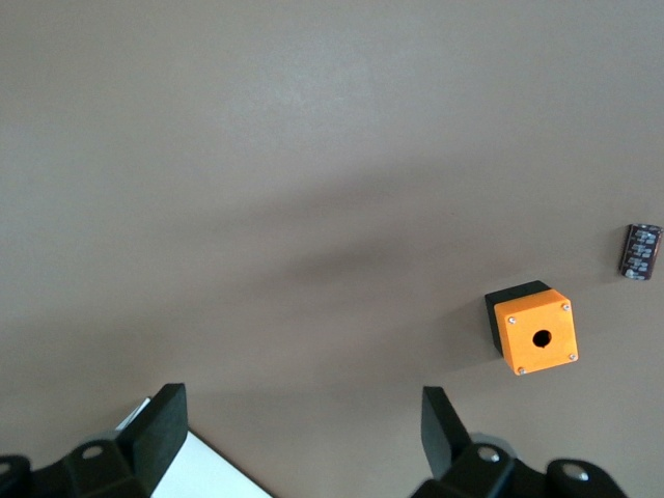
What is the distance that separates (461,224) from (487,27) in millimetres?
208

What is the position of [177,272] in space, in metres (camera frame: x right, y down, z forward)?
(-0.189, 0.026, 0.482)

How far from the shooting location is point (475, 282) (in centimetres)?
48.8

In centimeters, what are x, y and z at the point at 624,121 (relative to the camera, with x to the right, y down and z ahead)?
(31.8, -14.2, 43.7)

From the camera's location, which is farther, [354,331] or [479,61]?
[354,331]

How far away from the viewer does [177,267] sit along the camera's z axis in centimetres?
48.0

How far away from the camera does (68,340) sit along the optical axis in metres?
0.506

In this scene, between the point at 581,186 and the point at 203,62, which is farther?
the point at 581,186

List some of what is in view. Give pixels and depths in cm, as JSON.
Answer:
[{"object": "orange cube", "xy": [533, 334], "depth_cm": 44.2}]

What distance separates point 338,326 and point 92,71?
15.52 inches

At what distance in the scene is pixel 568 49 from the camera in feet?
1.366

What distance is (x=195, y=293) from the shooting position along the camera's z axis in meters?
0.490

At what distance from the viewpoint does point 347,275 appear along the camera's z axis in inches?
19.06

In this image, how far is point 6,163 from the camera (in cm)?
44.5

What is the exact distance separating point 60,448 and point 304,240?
0.456 meters

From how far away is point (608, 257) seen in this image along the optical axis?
1.576 feet

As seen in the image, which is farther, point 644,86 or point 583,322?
point 583,322

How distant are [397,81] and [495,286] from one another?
26.7 centimetres
